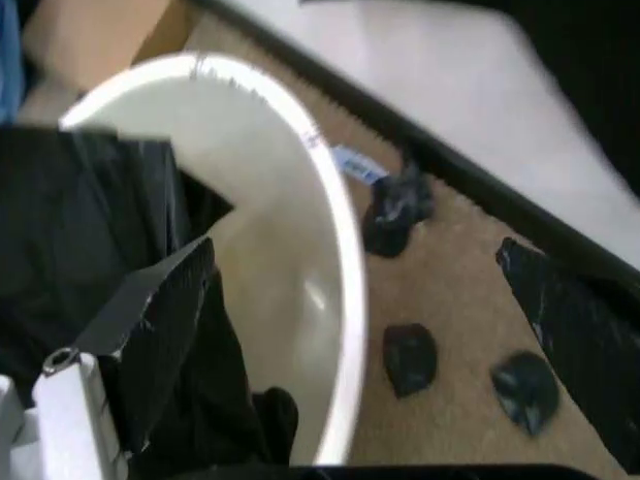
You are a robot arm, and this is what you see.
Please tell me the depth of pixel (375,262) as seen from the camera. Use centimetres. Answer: 43.9 centimetres
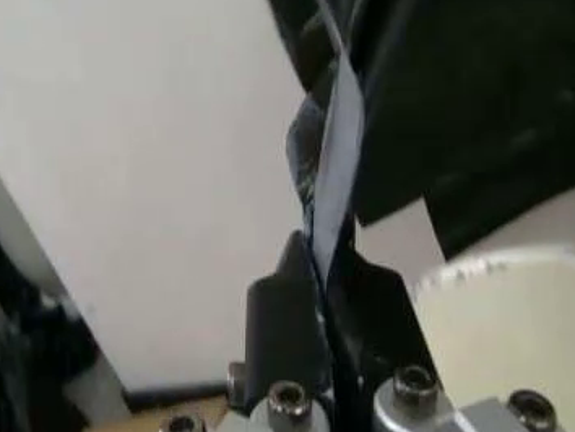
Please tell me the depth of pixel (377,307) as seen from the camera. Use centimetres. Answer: 11.0 centimetres
